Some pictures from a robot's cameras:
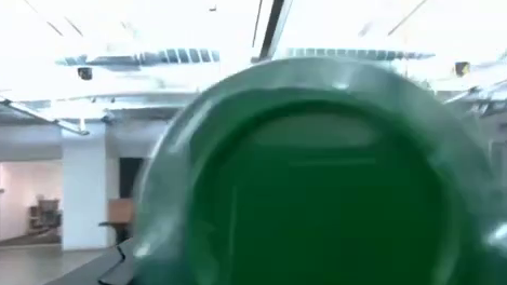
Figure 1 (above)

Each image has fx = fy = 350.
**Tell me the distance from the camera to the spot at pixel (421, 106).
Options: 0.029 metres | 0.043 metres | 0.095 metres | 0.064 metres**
0.064 metres

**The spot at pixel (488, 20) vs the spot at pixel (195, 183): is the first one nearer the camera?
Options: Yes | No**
No

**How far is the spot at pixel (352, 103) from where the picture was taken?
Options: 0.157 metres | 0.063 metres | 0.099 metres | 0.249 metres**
0.063 metres

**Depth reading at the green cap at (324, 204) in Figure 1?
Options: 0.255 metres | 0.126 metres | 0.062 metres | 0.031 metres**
0.062 metres

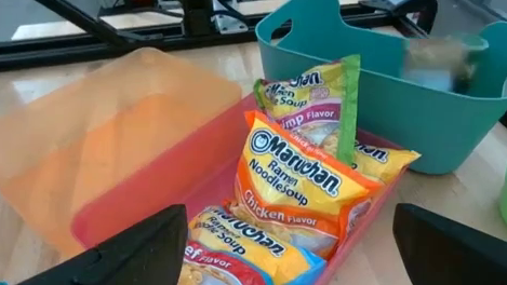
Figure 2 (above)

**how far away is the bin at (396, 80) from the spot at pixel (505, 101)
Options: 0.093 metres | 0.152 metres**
0.093 metres

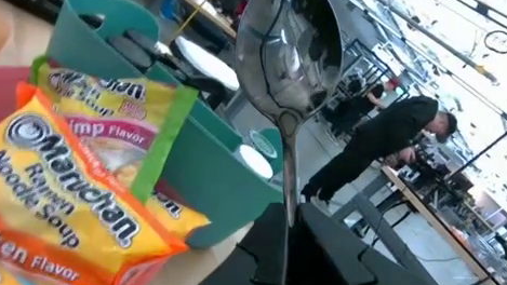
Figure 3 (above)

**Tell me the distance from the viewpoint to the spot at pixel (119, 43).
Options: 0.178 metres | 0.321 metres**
0.321 metres

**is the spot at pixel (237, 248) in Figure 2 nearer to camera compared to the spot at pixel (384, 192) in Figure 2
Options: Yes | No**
Yes

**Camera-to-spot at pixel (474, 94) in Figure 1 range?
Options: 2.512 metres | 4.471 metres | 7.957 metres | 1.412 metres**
4.471 metres

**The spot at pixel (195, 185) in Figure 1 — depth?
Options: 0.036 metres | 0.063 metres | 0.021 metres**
0.063 metres

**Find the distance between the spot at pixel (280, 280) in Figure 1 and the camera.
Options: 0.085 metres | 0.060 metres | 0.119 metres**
0.060 metres

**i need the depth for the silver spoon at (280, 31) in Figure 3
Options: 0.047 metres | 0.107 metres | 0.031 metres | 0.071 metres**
0.107 metres

